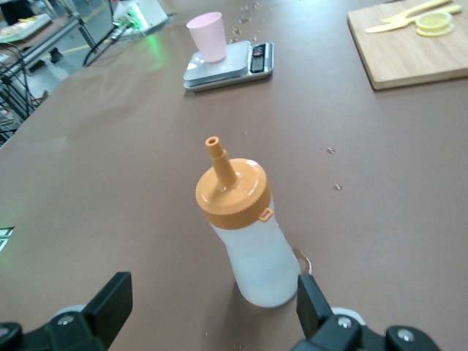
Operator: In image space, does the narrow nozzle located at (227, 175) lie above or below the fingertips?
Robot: above
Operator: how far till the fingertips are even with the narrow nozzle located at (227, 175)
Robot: 1.2 inches
